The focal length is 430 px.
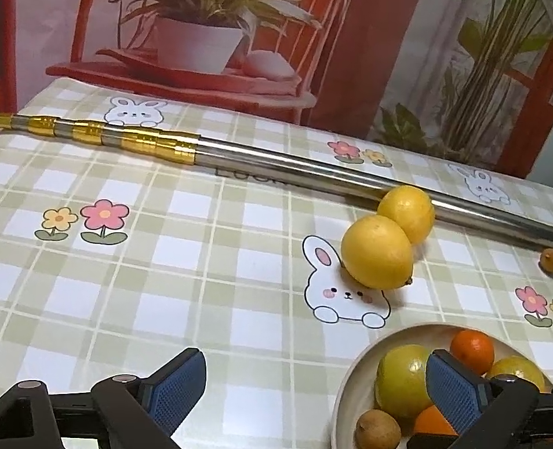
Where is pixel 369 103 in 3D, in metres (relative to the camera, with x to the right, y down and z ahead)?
(0.164, -0.220, 0.747)

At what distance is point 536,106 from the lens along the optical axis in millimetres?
737

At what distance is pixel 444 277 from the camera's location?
0.383 meters

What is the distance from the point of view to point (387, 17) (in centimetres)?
64.0

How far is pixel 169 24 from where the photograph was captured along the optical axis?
62.5 cm

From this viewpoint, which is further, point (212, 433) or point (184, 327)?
point (184, 327)

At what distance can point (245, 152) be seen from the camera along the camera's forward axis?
1.385 feet

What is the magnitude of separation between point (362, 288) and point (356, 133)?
494 mm

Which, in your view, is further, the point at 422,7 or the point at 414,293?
the point at 422,7

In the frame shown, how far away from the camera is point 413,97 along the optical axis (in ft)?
2.421

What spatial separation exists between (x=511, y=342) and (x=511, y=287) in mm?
79

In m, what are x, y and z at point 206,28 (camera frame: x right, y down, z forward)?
(-0.115, -0.312, 0.636)

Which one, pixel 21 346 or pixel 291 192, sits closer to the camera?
pixel 21 346

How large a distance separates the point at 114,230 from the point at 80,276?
0.055m

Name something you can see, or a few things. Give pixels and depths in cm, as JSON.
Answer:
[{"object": "long metal pole", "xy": [276, 166], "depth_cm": 42.5}, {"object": "plate", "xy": [342, 418], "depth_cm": 23.2}, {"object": "lemons", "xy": [377, 252], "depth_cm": 32.2}]

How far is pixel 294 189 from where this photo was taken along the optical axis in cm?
43.5

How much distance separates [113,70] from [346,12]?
1.290 feet

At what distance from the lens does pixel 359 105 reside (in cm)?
75.1
